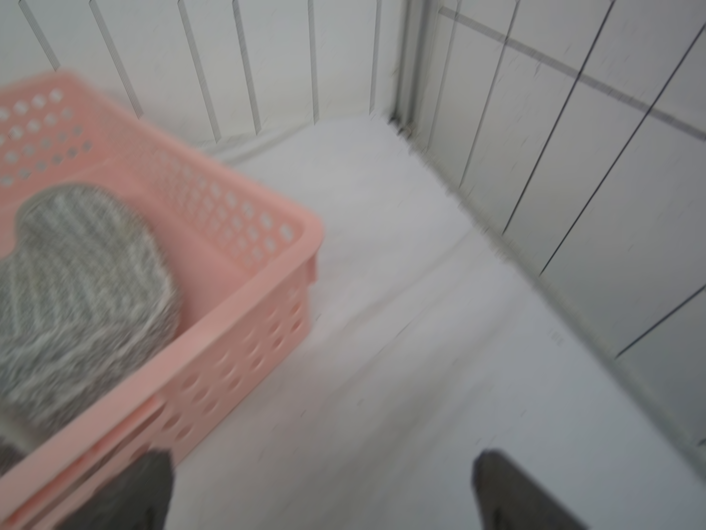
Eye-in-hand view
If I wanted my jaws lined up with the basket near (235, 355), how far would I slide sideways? 4.4 centimeters left
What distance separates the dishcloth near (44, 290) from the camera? 22.8 centimeters
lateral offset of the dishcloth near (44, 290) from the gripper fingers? 20.5 centimeters left
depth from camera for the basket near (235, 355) 14.9 centimeters
